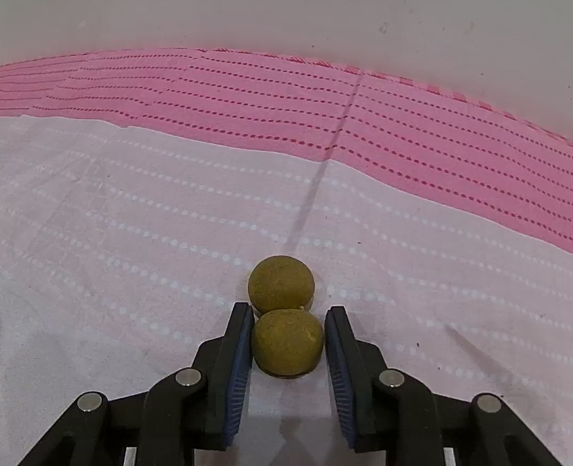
> So how far away from us is pixel (540, 320) in this picture (inches)?
5.0 inches.
> Is pixel (126, 332) nearer than 10 inches to the camera or not? (yes/no)
Yes.
> Do you think pixel (567, 211) or pixel (278, 80) is closer to the camera?
Pixel (567, 211).
> I'm trying to figure out how much farther back pixel (480, 226) is than pixel (54, 366). Any idea (inches)?
2.4 inches.
> Need depth of pixel (218, 159) from the camera. (in inches)
7.5 inches.
> How far apart, point to point, are pixel (567, 211) and pixel (480, 226) (inches)?
3.8 inches.
> what's the real distance pixel (278, 80) to pixel (540, 320)
(in inches)
9.9 inches.
